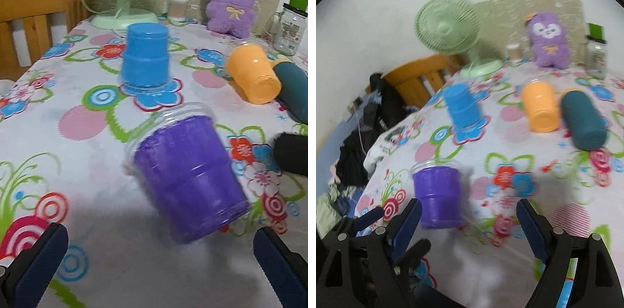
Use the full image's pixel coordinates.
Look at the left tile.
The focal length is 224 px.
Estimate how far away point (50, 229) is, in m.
0.097
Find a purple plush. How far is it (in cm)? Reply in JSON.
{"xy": [230, 2], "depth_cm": 43.8}
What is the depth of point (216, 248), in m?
0.159
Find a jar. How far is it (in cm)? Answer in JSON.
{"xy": [290, 23], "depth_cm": 42.0}
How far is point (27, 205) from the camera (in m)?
0.164
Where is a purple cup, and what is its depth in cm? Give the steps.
Location: (186, 176)
Opposite edges: (158, 114), (216, 230)
Size in pixels = √((216 − 158)² + (230 − 114)²) = 130 px
Actual size ≈ 8.4 cm
Distance = focal length × actual size ÷ size in pixels = 224 × 8.4 ÷ 130 = 14.5 cm
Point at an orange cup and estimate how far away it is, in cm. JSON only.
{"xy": [255, 78], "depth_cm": 26.0}
